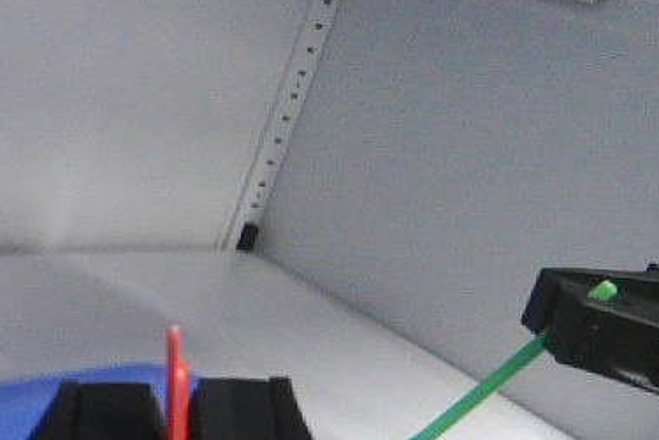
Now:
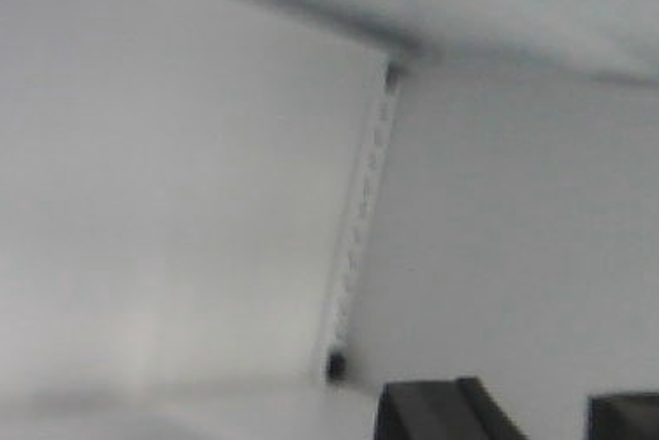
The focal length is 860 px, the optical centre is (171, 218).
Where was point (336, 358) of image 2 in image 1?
[249, 227]
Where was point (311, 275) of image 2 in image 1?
[235, 150]
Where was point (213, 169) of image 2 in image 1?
[150, 35]
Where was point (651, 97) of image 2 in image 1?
[581, 19]
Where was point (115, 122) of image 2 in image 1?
out of view
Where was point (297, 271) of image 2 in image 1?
[222, 145]
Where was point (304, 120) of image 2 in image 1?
out of view
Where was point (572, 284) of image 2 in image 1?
[474, 188]
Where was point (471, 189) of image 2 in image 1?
[399, 85]
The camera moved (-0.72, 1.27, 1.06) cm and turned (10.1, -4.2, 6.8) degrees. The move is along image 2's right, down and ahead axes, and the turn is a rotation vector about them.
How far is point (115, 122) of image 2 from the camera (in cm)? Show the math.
In image 1: out of view, so can't triangulate
Depth by eye ≈ 51.3 cm
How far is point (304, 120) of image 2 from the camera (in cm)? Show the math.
In image 1: out of view, so can't triangulate
Depth by eye ≈ 62.6 cm
